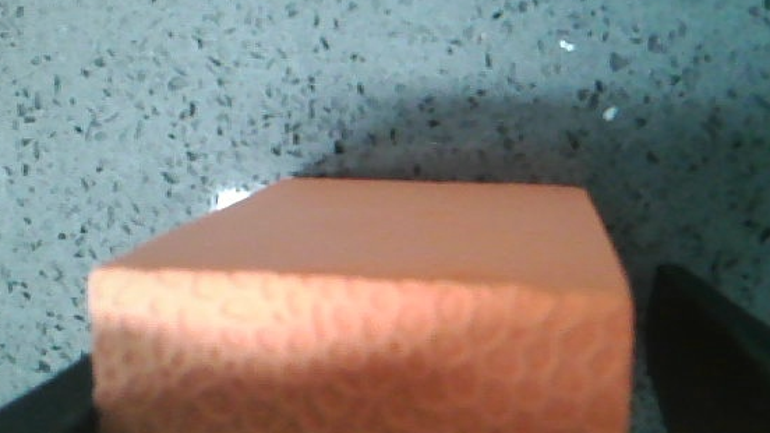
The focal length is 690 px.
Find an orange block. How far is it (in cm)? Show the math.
Position in the image: (329, 333)
Edge pixels: (94, 333), (632, 333)
Apparent size = 632 - 94 = 538 px
True size ≈ 5.8 cm
Distance from the camera = focal length · true size / apparent size = 690 · 5.8 / 538 = 7.4 cm
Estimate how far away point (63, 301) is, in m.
0.15
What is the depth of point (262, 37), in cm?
13.7
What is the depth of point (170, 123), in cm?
14.3
